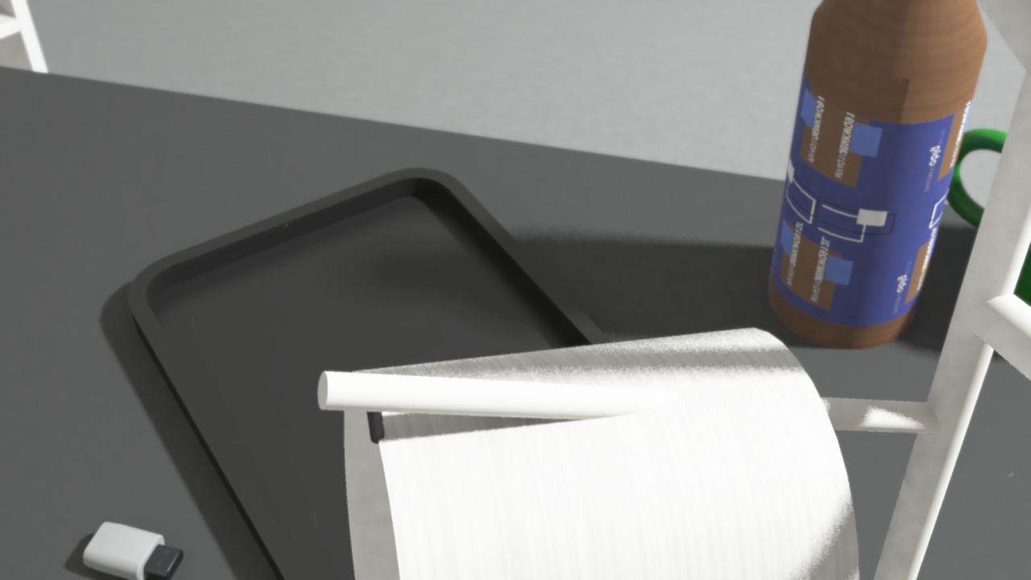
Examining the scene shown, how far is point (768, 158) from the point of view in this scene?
2.19 meters

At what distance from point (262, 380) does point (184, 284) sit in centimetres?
7.8

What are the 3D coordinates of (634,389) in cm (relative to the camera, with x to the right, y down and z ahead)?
(2.2, 1.8, 24.0)

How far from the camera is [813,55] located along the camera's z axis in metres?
0.51

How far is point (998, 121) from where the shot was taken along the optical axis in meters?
2.25

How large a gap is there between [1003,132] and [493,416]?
429mm

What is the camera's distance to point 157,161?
2.275 feet

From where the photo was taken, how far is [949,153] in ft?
1.71

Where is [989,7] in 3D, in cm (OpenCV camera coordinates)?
(8.0, -4.8, 21.9)

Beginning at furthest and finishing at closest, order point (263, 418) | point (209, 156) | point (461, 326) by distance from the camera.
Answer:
point (209, 156)
point (461, 326)
point (263, 418)

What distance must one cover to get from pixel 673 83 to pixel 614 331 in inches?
71.59

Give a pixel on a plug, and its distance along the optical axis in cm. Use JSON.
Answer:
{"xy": [131, 553], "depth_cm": 49.7}

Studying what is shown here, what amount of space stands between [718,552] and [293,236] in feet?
1.44

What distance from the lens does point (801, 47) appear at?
2.43 meters

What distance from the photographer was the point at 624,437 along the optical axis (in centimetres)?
23.5

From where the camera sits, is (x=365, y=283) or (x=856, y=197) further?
(x=365, y=283)

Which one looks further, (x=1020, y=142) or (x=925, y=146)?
(x=925, y=146)

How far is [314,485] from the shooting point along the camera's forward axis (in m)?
0.53
